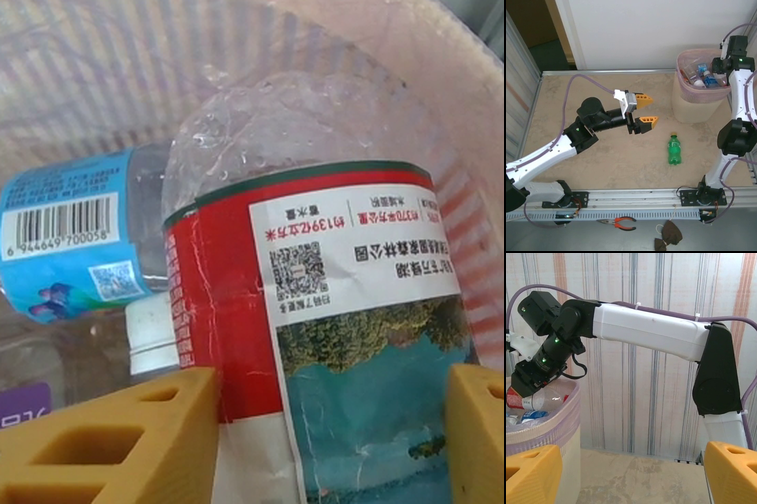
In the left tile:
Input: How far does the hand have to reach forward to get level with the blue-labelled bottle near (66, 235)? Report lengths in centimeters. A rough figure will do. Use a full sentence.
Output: Along the gripper's pointing direction, the blue-labelled bottle near (66, 235) lies ahead of the fingertips by 5 centimeters.
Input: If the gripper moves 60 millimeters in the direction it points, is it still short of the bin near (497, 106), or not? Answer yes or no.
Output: No.
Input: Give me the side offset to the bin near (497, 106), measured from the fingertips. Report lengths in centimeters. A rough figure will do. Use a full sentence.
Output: The arm's lateral step to align the jaws with the bin near (497, 106) is 3 centimeters to the right.
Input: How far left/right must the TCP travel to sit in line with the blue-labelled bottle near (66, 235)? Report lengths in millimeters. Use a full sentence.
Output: Laterally, the blue-labelled bottle near (66, 235) lies away from the gripper tips by 69 millimeters to the left.
